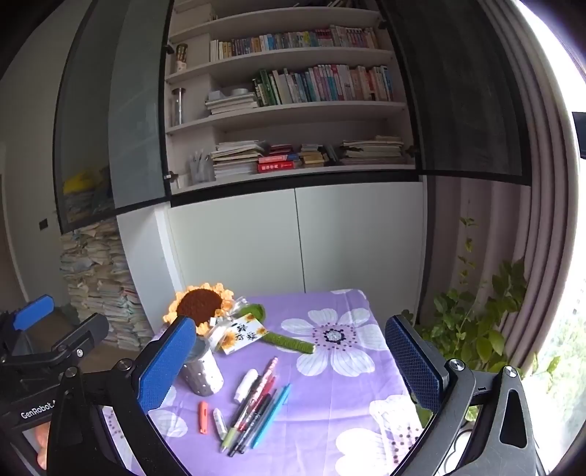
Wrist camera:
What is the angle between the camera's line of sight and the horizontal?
About 15°.
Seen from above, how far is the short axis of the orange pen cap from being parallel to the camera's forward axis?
About 79°.
